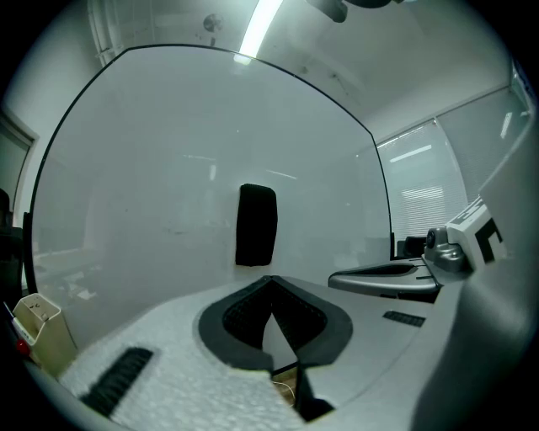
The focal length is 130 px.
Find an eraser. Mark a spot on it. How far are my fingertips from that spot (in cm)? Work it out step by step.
Where the fingertips would meet: at (278, 273), depth ≈ 11.0 cm
Eraser: at (257, 224), depth ≈ 17.9 cm
Forward = object depth − fingertip depth = 17.9 − 11.0 = 6.9 cm
Right of the fingertips ≈ -2.6 cm
Down from the fingertips ≈ -4.0 cm
Distance = √(forward² + right² + down²) = √(6.9² + (-2.6)² + (-4.0)²) = 8.4 cm
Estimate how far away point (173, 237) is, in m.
0.139
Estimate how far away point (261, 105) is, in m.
0.226
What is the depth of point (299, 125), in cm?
26.6
